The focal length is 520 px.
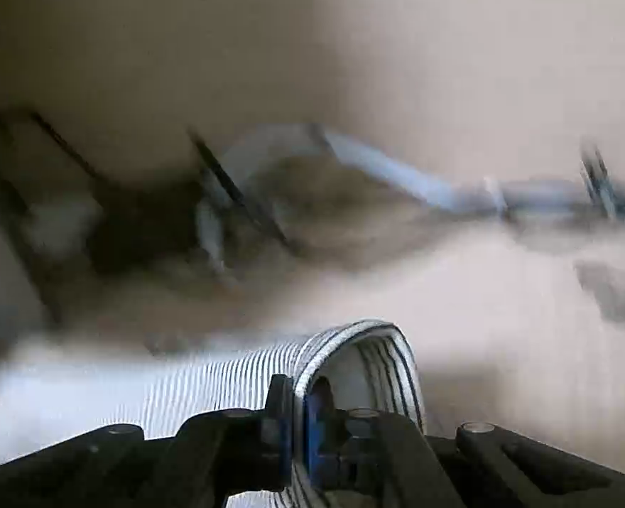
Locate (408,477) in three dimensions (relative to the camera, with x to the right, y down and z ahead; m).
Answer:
(0.014, 0.032, 0.074)

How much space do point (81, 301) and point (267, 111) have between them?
6.64 inches

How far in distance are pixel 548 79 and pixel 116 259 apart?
0.302 metres

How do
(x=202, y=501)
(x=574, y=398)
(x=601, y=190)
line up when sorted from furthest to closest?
(x=601, y=190), (x=574, y=398), (x=202, y=501)

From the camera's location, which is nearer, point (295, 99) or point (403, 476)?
point (403, 476)

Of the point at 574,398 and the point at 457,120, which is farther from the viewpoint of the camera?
the point at 457,120

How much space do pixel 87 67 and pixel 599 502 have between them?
14.83 inches

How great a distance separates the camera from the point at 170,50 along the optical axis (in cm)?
33.3

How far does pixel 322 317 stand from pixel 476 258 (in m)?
0.086

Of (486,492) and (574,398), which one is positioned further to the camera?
(574,398)

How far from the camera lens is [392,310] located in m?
0.263

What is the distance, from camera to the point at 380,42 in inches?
12.89

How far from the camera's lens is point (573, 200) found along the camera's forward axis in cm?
28.6

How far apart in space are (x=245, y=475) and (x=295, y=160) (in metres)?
0.271

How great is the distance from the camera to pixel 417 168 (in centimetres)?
33.5

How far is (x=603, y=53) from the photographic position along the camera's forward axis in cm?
30.5

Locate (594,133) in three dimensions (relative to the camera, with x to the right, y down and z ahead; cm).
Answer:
(18.2, -7.8, 31.5)

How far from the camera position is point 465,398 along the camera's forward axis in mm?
215

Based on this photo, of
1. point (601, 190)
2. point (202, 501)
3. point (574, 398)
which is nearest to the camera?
point (202, 501)

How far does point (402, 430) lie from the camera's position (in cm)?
9.3

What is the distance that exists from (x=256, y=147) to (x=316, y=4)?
9.9 cm

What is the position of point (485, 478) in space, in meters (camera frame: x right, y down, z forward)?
(0.027, 0.034, 0.077)

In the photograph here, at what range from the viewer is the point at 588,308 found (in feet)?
0.773
